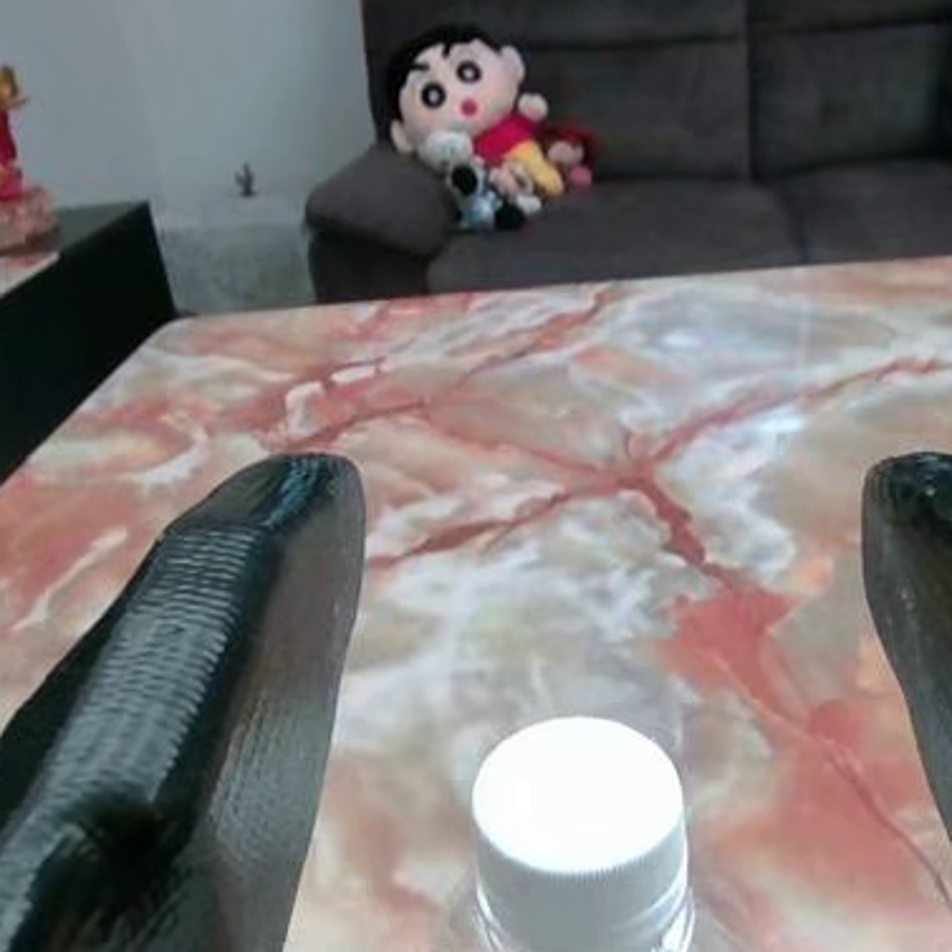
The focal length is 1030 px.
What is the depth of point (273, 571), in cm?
7.2
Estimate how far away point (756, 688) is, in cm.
35.5
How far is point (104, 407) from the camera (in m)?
0.641
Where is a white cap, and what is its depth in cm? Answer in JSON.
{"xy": [577, 796], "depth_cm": 14.1}
